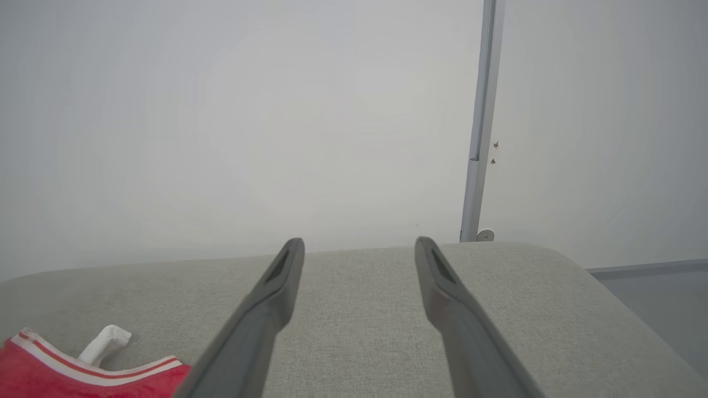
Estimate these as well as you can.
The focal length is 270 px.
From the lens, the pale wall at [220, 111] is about 52.6 centimeters away.
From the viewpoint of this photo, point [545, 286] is 37.2 centimeters away.
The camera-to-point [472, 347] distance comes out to 6.6 centimeters.
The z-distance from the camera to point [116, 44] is 47.2 centimeters.
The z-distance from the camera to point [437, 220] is 64.1 centimeters.
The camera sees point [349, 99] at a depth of 53.1 centimeters.
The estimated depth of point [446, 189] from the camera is 61.2 centimeters.
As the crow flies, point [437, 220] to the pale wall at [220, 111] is 51.5 centimeters.
